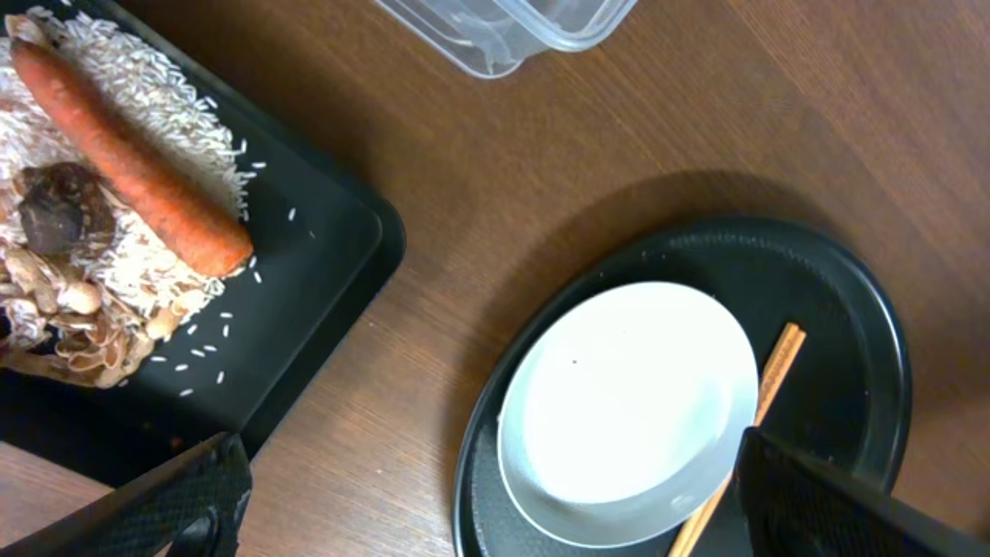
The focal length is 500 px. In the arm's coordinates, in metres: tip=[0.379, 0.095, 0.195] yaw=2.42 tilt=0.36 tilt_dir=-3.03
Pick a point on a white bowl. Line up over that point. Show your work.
White bowl: pixel (630, 403)
Going straight down, the gripper lands at: (406, 273)
Offset right in the image ≈ 0.148 m
Offset up in the image ≈ -0.095 m
Image right, in the arm's axes = (cos(yaw), sin(yaw)) = (cos(2.42), sin(2.42)) = (-0.751, 0.661)
Image up, in the arm's axes = (-sin(yaw), cos(yaw)) = (-0.661, -0.751)
Move = offset right × image right + offset up × image up = 0.148 × (-0.751, 0.661) + (-0.095) × (-0.661, -0.751) = (-0.048, 0.169) m
Goal = tip + move = (0.379, 0.095) + (-0.048, 0.169) = (0.331, 0.264) m
Length of the move = √((-0.048)² + 0.169²) = 0.176 m
Lined up already (within 0.02 m)? 0.176 ≥ 0.02, so no
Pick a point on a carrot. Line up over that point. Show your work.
Carrot: pixel (201, 232)
Going straight down, the gripper lands at: (406, 273)
Offset right in the image ≈ -0.095 m
Offset up in the image ≈ 0.029 m
Image right, in the arm's axes = (cos(yaw), sin(yaw)) = (cos(2.42), sin(2.42)) = (-0.751, 0.661)
Image up, in the arm's axes = (-sin(yaw), cos(yaw)) = (-0.661, -0.751)
Move = offset right × image right + offset up × image up = -0.095 × (-0.751, 0.661) + 0.029 × (-0.661, -0.751) = (0.052, -0.085) m
Goal = tip + move = (0.379, 0.095) + (0.052, -0.085) = (0.431, 0.010) m
Length of the move = √(0.052² + (-0.085)²) = 0.100 m
Lined up already (within 0.02 m)? 0.100 ≥ 0.02, so no
